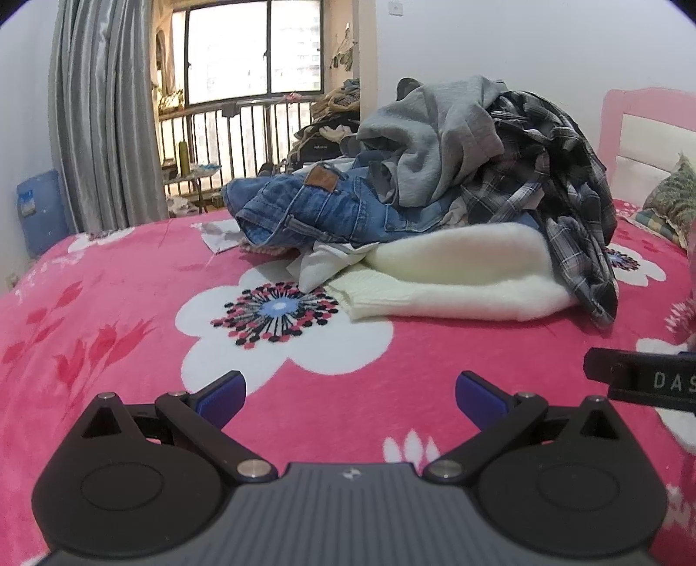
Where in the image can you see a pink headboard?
(647,130)

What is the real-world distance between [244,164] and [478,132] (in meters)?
3.257

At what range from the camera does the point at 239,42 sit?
2384 millimetres

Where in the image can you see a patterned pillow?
[671,205]

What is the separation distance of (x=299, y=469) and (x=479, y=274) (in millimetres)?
313

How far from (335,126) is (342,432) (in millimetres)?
2123

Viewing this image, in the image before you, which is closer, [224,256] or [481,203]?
[481,203]

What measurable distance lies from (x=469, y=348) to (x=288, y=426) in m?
0.176

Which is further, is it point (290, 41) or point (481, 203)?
point (290, 41)

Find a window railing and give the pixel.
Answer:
(243, 134)

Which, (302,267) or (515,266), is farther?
(302,267)

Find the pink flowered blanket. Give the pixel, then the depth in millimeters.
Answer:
(129, 304), 394 millimeters

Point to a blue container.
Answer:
(41,210)

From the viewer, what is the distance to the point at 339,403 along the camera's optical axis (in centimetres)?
24.0

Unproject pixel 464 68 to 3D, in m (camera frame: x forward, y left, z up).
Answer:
(1.521, -0.683, 1.411)

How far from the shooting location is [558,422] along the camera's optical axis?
0.077 meters

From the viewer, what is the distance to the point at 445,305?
32.8 centimetres

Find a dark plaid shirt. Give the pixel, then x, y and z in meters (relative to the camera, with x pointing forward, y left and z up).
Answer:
(566, 195), at (0.321, -0.262, 0.128)

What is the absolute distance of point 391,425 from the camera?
0.219m

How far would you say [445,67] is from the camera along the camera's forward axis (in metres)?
1.518

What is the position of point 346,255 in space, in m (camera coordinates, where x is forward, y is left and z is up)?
(0.392, 0.006, 0.054)

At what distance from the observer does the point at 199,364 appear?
0.936 ft

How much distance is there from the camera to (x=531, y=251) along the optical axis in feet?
1.042
